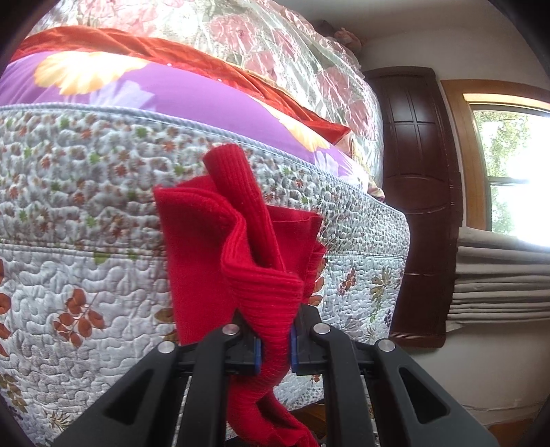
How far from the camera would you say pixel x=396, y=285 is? That's 72.3 centimeters.
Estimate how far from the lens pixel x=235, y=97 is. 25.8 centimeters.
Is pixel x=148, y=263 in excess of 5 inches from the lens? Yes
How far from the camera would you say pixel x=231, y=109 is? About 24.4 centimeters from the camera.
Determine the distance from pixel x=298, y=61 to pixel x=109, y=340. They're about 104.9 centimeters apart.
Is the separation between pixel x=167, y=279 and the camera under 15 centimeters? No
